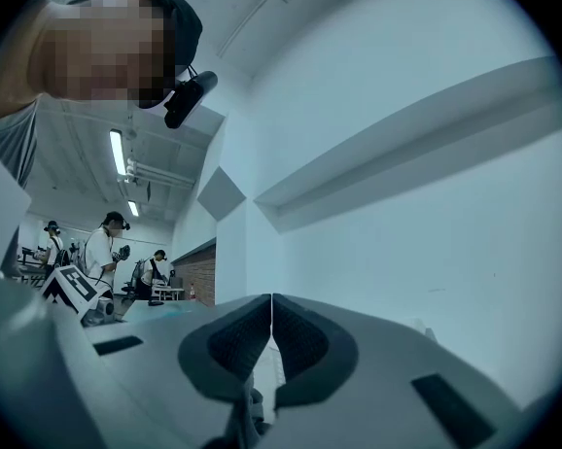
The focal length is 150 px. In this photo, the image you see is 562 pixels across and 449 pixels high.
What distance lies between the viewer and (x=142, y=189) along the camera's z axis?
2437 millimetres

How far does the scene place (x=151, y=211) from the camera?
3683 millimetres

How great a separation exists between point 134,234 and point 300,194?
18.615ft

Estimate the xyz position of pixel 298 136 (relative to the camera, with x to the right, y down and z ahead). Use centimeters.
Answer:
(6.8, -33.5, 51.3)

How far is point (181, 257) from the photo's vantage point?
2.420m

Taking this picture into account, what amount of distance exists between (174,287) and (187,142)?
113.30 inches

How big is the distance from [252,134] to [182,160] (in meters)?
2.259

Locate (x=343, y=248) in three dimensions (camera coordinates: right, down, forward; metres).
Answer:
(0.217, 0.082, 0.488)

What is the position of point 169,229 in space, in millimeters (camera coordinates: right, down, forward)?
(-3921, 193, 4396)

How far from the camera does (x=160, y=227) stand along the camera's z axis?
13.755 ft

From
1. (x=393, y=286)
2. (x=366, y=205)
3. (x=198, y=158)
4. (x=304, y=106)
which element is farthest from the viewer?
(x=198, y=158)

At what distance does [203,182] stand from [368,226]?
0.864 m

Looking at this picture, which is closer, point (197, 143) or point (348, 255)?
point (348, 255)

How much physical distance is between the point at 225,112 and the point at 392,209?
110.7 centimetres

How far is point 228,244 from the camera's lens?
72.3cm

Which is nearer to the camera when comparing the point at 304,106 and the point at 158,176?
the point at 304,106

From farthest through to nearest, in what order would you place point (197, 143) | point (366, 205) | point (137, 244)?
point (137, 244)
point (197, 143)
point (366, 205)

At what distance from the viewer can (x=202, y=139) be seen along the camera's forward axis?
6.231 ft

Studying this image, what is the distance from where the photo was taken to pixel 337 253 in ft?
1.644

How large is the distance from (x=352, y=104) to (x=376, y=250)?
45.1 cm

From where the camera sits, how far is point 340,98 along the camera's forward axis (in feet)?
1.270

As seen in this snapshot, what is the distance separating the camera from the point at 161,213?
12.740ft

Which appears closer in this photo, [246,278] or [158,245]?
[246,278]
